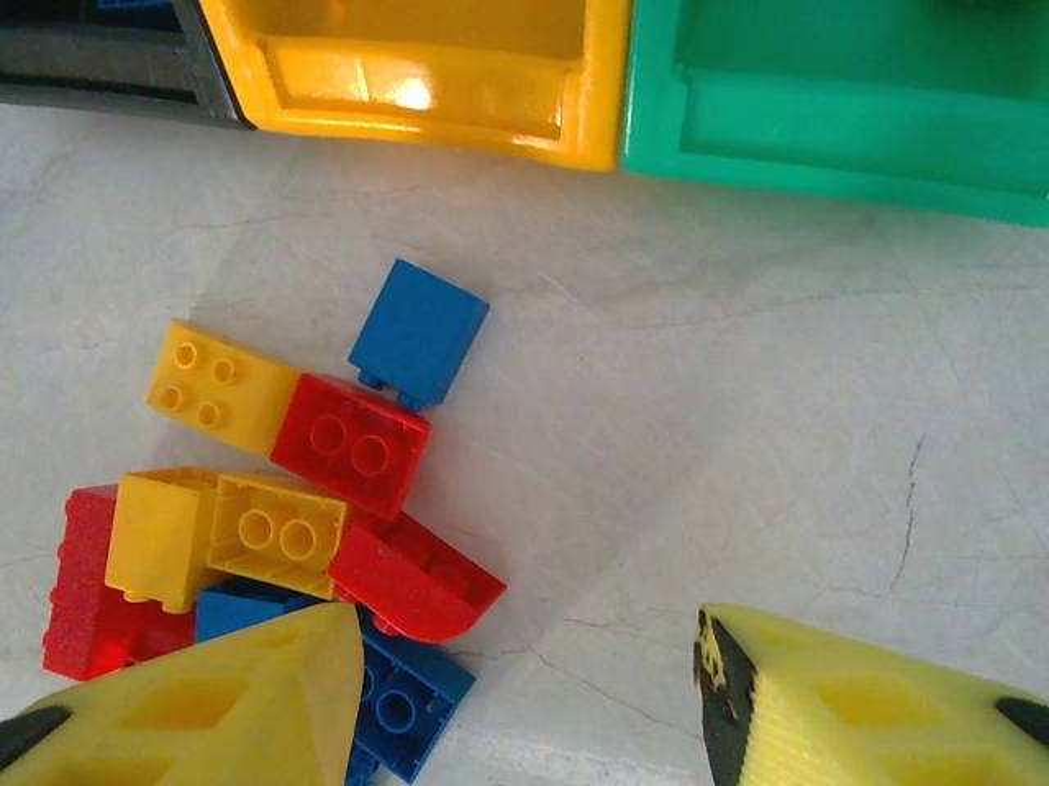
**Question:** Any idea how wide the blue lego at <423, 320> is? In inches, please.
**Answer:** around 1.3 inches

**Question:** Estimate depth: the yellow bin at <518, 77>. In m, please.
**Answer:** around 0.172 metres

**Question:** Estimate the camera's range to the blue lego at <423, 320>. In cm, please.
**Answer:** around 20.7 centimetres

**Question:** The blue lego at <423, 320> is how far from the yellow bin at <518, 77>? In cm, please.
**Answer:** around 7.7 centimetres

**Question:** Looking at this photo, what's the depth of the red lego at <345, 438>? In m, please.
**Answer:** around 0.207 metres

